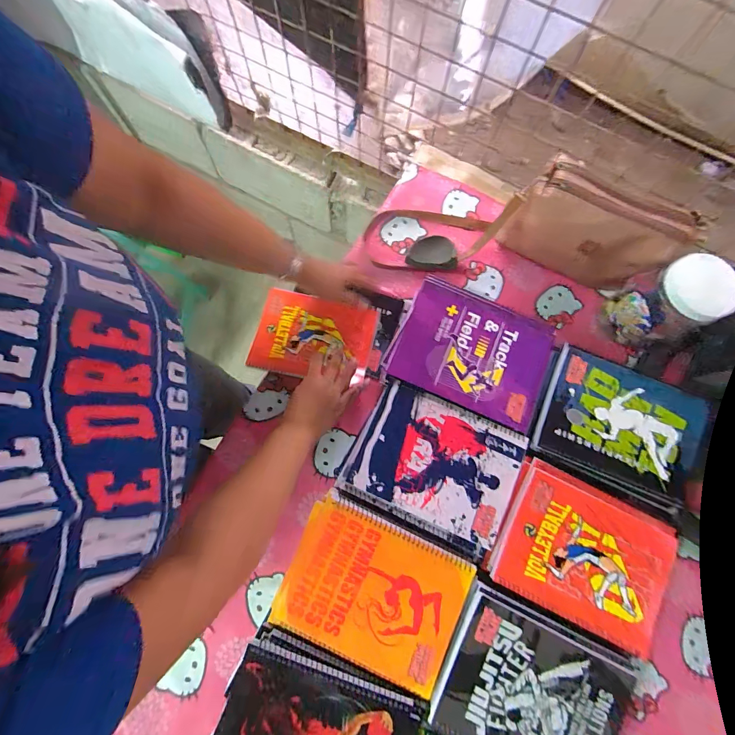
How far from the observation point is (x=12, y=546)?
0.161m

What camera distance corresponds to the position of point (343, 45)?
2.070ft

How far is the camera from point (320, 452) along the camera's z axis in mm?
582

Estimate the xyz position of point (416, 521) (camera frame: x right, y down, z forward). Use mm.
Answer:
(61, 192, 442)

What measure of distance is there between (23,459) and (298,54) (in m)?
0.830

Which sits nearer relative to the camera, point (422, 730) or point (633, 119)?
point (422, 730)

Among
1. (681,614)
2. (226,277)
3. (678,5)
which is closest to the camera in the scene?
(678,5)

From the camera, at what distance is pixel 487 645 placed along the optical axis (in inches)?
16.12

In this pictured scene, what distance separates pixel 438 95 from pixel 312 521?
0.727 m

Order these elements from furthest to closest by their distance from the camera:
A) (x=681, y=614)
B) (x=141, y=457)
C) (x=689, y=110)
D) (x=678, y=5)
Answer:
(x=681, y=614) > (x=689, y=110) > (x=678, y=5) > (x=141, y=457)

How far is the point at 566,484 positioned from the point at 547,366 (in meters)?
0.155

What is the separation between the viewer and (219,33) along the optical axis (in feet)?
2.353

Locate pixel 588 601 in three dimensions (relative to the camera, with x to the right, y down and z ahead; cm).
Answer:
(26.7, 28.3, 42.6)

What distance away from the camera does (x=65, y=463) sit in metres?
0.188

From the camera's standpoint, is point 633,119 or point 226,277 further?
point 226,277

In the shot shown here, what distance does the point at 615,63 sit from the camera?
0.465 meters

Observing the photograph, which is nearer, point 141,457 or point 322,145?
point 141,457

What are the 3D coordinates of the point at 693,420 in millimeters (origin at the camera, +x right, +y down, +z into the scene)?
(431, 70, 466)

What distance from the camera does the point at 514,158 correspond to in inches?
26.04

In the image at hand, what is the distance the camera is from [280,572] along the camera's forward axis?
549 millimetres

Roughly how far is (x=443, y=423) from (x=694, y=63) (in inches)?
21.04

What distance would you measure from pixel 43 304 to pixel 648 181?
2.594 feet
